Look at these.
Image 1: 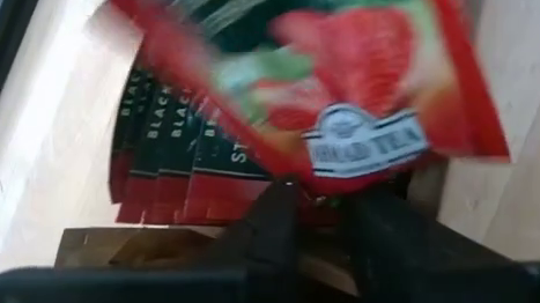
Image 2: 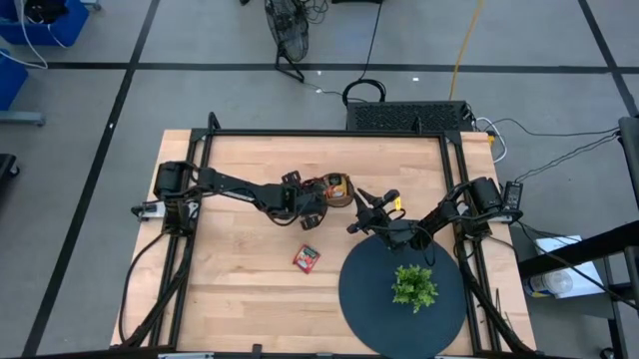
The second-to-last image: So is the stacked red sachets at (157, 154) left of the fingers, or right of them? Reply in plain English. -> Left for the stacked red sachets at (157, 154).
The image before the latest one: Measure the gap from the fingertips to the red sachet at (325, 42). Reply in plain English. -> 4.5 cm.
